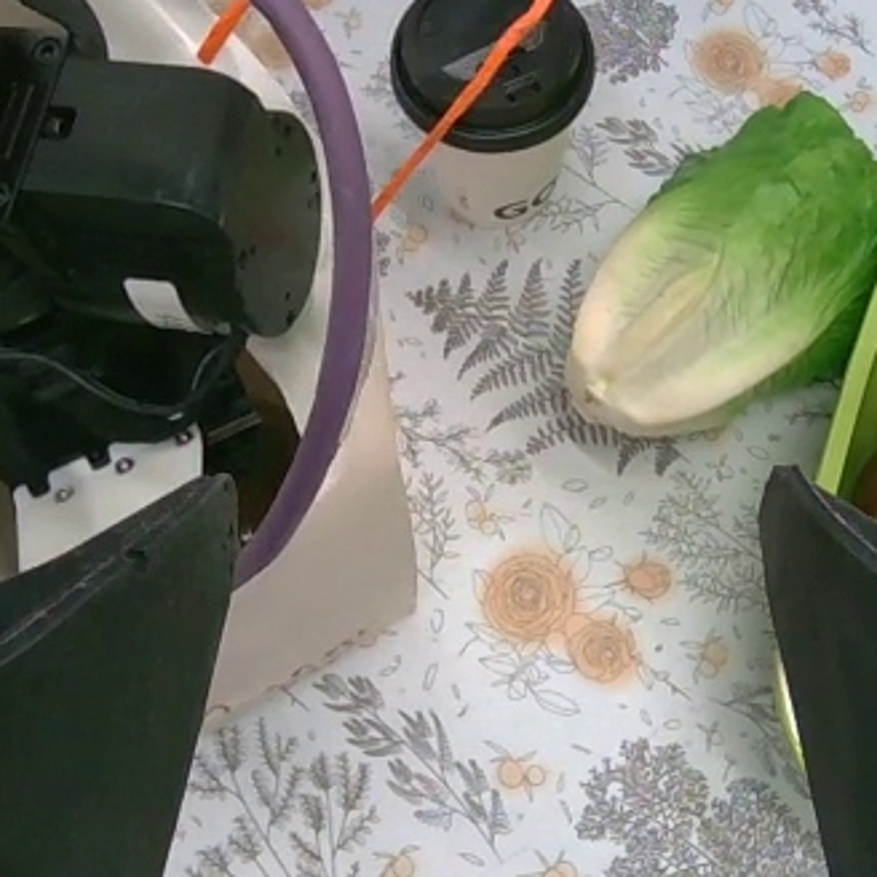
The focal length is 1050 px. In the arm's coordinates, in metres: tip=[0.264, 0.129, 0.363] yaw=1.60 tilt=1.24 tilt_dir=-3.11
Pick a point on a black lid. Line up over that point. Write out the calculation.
Black lid: at (445, 33)
Where the gripper would land: (515, 688)
Offset right in the image ≈ -0.031 m
Offset up in the image ≈ 0.262 m
Image right, in the arm's axes = (cos(yaw), sin(yaw)) = (cos(1.60), sin(1.60)) = (-0.029, 1.000)
Image up, in the arm's axes = (-sin(yaw), cos(yaw)) = (-1.000, -0.029)
Move = offset right · image right + offset up · image up = -0.031 · (-0.029, 1.000) + 0.262 · (-1.000, -0.029) = (-0.261, -0.039) m
Goal = tip + move = (0.264, 0.129) + (-0.261, -0.039) = (0.003, 0.090) m
Length of the move = √((-0.261)² + (-0.039)²) = 0.264 m
Already lined up (within 0.02 m)? 0.264 ≥ 0.02, so no
